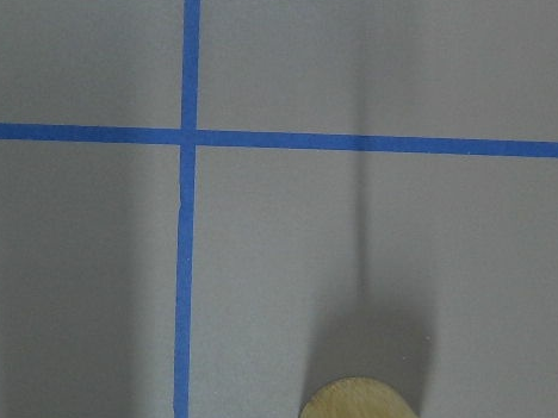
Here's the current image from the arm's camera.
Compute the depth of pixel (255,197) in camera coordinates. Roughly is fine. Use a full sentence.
Seen from the camera, pixel (255,197) lies at a depth of 36 cm.
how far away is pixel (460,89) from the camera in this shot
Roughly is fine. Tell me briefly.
Looking through the camera, pixel (460,89) is about 36 cm away.
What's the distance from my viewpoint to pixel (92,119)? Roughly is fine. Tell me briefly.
Pixel (92,119) appears at a camera distance of 35 cm.
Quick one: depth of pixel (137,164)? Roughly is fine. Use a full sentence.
As far as I can tell, pixel (137,164) is 35 cm from the camera.
